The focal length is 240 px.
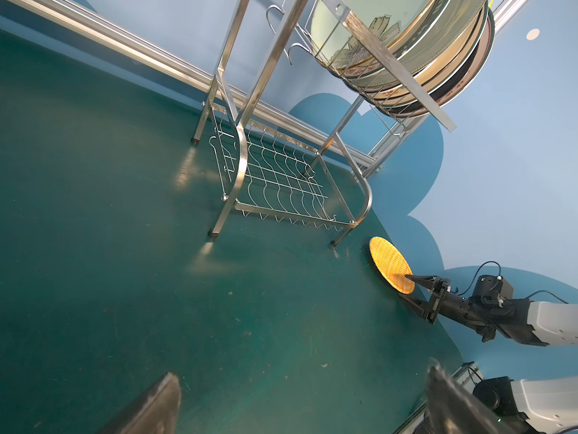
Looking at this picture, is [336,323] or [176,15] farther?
[176,15]

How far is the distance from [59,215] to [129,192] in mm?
83

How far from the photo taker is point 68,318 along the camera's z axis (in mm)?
247

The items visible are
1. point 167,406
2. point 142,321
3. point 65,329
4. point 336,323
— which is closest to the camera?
point 167,406

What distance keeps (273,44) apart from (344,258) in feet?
1.390

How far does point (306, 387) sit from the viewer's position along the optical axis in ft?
1.097

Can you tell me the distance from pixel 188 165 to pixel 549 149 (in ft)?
2.776

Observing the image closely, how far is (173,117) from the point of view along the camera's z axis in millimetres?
517

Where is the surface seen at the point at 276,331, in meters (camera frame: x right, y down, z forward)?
(-0.018, 0.165, 0.361)

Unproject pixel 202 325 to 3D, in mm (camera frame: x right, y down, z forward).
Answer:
(-110, 131, 310)

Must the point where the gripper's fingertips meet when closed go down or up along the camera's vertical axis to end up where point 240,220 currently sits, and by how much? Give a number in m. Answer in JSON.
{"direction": "up", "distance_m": 0.048}

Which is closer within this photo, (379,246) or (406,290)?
(406,290)

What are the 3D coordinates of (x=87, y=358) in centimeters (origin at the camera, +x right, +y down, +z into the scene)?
(-19.4, 12.8, 23.7)

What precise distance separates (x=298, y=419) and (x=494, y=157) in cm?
78.5

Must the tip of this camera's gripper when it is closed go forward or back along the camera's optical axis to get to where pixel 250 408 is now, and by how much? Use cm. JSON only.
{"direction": "forward", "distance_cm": 19.1}

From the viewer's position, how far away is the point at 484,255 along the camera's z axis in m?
0.654

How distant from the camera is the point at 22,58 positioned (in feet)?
1.321

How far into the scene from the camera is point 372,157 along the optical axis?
0.902 metres

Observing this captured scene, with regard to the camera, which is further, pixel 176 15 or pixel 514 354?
pixel 514 354

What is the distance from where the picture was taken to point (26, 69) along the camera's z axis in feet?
1.296

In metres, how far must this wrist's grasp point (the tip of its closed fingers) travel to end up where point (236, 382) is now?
0.251

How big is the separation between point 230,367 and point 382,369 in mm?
299

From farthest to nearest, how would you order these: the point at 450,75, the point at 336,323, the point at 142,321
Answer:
1. the point at 336,323
2. the point at 450,75
3. the point at 142,321

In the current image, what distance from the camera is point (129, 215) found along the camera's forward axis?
1.135ft

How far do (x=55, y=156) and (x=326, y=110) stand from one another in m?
0.613

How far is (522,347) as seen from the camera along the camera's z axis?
563 mm

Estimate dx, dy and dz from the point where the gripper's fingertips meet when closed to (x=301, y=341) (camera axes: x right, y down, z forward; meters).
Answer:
(0.015, 0.129, 0.284)
